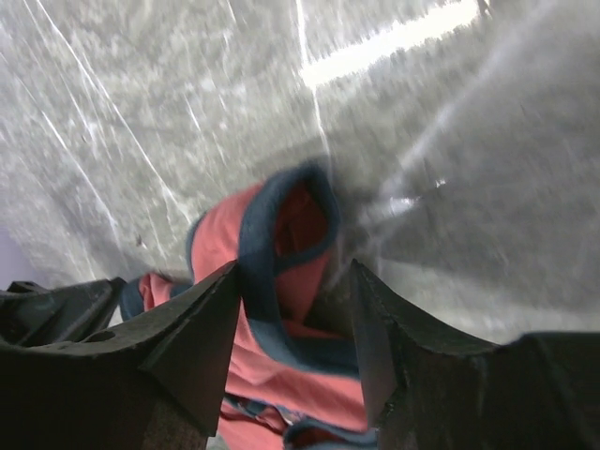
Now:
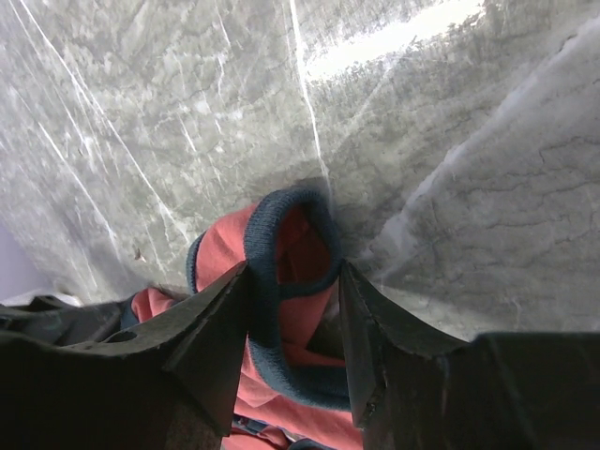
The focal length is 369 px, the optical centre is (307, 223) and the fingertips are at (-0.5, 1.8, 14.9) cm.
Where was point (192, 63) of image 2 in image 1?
[198, 41]
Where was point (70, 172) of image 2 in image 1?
[73, 161]
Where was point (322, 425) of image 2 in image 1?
[321, 401]
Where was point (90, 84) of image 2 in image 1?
[96, 69]
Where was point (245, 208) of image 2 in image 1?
[246, 186]
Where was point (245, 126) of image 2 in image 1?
[248, 100]
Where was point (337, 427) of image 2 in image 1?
[335, 402]
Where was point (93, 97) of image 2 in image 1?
[99, 82]
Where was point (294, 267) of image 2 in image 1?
[295, 235]
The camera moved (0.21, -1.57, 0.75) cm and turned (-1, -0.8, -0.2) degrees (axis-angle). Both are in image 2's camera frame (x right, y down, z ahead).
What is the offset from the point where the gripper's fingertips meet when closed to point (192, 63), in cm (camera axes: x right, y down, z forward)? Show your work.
In image 1: (198, 41)
Lens distortion: small
Corrected for the turn = (198, 41) rotated by (1, 0.8, 0.2) degrees = (203, 33)
Disparity in y = 33 - 63 = -30 px
Pixels from centre = 33 - 223 = -190 px
Depth = (focal length * move down - pixels from centre * move ahead) / disparity = (369 * (-1.57) - (-190) * 0.75) / (-30) = (-579.33 - (-142.5)) / (-30) = -436.83 / (-30) = 14.6 cm
Right of the camera = (x - centre x) * depth / focal length = (192 - 307) * 14.6 / 369 = -4.6 cm
Down from the camera = (y - centre y) * depth / focal length = (63 - 223) * 14.6 / 369 = -6.3 cm
From the fingertips = (right, down, depth) - fingertips = (-4.6, -6.3, 14.6) - (-0.5, 1.8, 14.9) = (-4.1, -8.1, -0.3) cm
If I closed now, would that point be between the fingertips? no
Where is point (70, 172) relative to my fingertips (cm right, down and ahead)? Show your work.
In image 1: (73, 161)
Lens distortion: small
Corrected for the turn = (73, 161) rotated by (1, 0.8, 0.2) degrees = (80, 154)
Disparity in y = 154 - 172 = -18 px
Pixels from centre = 154 - 223 = -69 px
Depth = (focal length * move down - pixels from centre * move ahead) / disparity = (369 * (-1.57) - (-69) * 0.75) / (-18) = (-579.33 - (-51.75)) / (-18) = -527.58 / (-18) = 29.3 cm
Right of the camera ≈ -19.0 cm
Down from the camera ≈ -4.0 cm
From the fingertips = (right, down, depth) - fingertips = (-19.0, -4.0, 29.3) - (-0.5, 1.8, 14.9) = (-18.5, -5.8, 14.4) cm
If I closed now, would that point be between the fingertips? no
